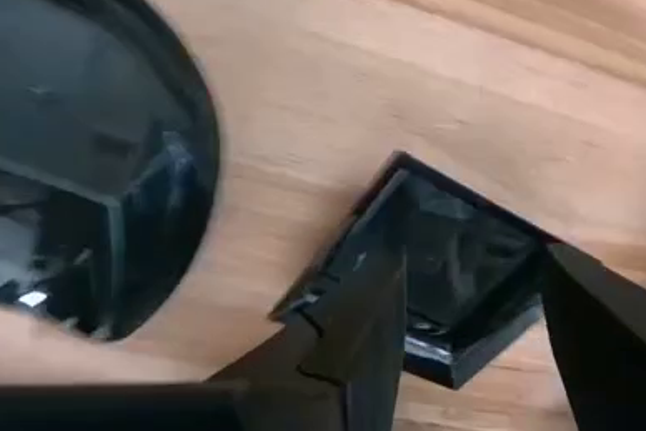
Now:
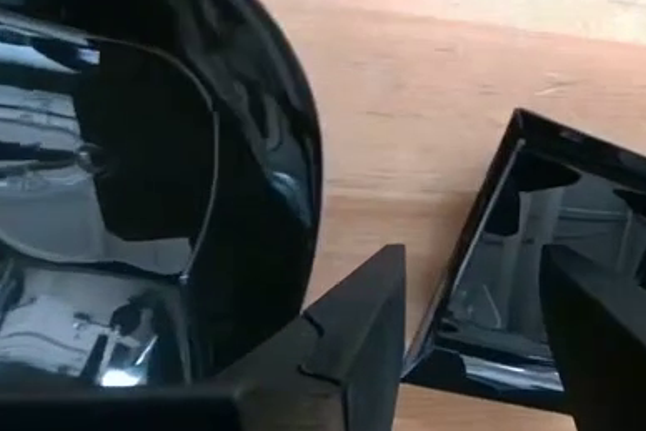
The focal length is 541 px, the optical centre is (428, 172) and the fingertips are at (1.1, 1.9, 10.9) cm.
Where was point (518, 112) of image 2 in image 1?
[401, 153]
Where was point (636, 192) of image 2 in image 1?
[497, 227]
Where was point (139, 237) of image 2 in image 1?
[70, 167]
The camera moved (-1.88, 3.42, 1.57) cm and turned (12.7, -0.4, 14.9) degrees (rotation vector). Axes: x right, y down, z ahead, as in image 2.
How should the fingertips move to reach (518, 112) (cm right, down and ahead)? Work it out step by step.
Same point in image 1: (401, 153)
Lens distortion: small
With the camera's turn undone = (401, 153) rotated by (-12.7, 0.4, -14.9) degrees = (416, 280)
Parallax in y = 280 - 112 = 168 px
Pixels from centre = 280 - 172 = 108 px
Depth = (focal length · move down - pixels from centre · move ahead) / parallax = (541 · 3.42 - 108 · 1.57) / 168 = (1850.22 - 169.56) / 168 = 1680.66 / 168 = 10.0 cm
Right of the camera = (x - centre x) · depth / focal length = (518 - 428) · 10.0 / 541 = 1.7 cm
Down from the camera = (y - centre y) · depth / focal length = (112 - 172) · 10.0 / 541 = -1.1 cm
From the fingertips = (right, down, depth) - fingertips = (1.7, -1.1, 10.0) - (1.1, 1.9, 10.9) = (0.6, -3.0, -0.9) cm
Between the fingers? no
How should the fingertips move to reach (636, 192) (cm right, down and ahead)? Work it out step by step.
Same point in image 1: (497, 227)
Lens distortion: small
With the camera's turn undone = (497, 227) rotated by (-12.7, 0.4, -14.9) degrees = (532, 330)
Parallax in y = 330 - 192 = 138 px
Pixels from centre = 330 - 172 = 158 px
Depth = (focal length · move down - pixels from centre · move ahead) / parallax = (541 · 3.42 - 158 · 1.57) / 138 = (1850.22 - 248.06) / 138 = 1602.16 / 138 = 11.6 cm
Right of the camera = (x - centre x) · depth / focal length = (636 - 428) · 11.6 / 541 = 4.5 cm
Down from the camera = (y - centre y) · depth / focal length = (192 - 172) · 11.6 / 541 = 0.4 cm
From the fingertips = (right, down, depth) - fingertips = (4.5, 0.4, 11.6) - (1.1, 1.9, 10.9) = (3.4, -1.5, 0.7) cm
Between the fingers? maybe
